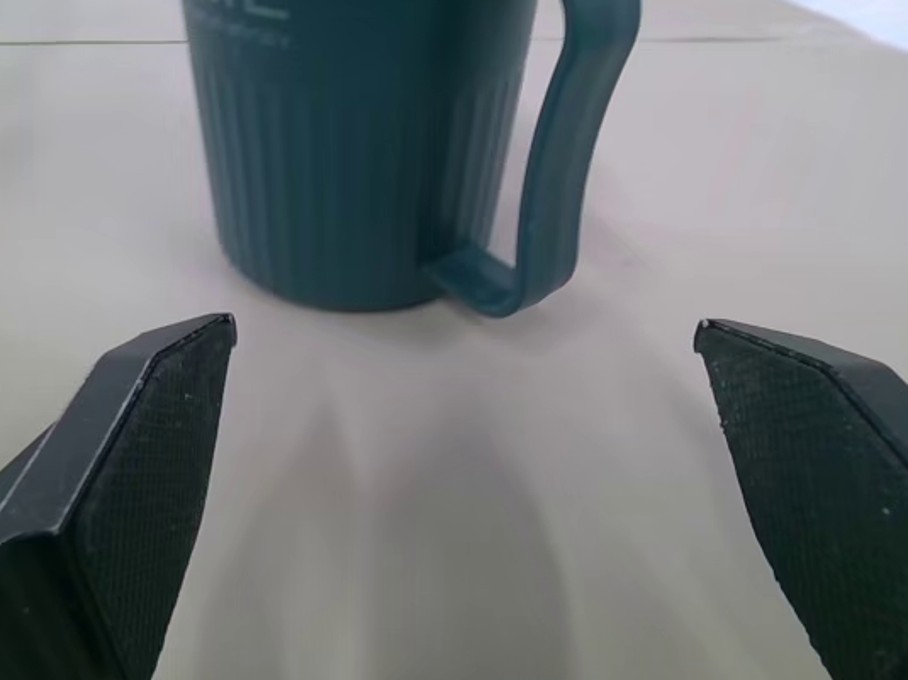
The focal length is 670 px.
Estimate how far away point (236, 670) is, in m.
0.100
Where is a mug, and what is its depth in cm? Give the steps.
Pixel: (348, 95)
Edges: (199, 105), (606, 105)
Size in the image = 606 − 199 = 407 px
Actual size ≈ 8.5 cm
Depth = focal length × actual size / size in the image = 670 × 8.5 / 407 = 14.0 cm
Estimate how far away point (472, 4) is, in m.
0.122
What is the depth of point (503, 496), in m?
0.126
